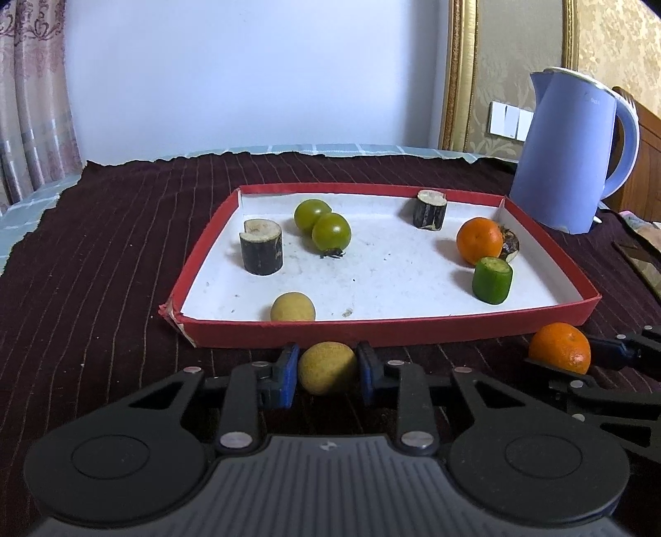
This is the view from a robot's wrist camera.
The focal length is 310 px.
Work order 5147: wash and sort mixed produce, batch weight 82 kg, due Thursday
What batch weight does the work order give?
The work order gives a batch weight of 82 kg.
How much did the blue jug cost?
Can't tell from the photo
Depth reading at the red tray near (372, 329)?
0.17 m
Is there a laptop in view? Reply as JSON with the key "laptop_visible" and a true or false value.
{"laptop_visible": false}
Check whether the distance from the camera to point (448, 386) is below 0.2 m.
yes
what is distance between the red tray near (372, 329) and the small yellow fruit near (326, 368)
0.05 m
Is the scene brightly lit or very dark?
Brightly lit
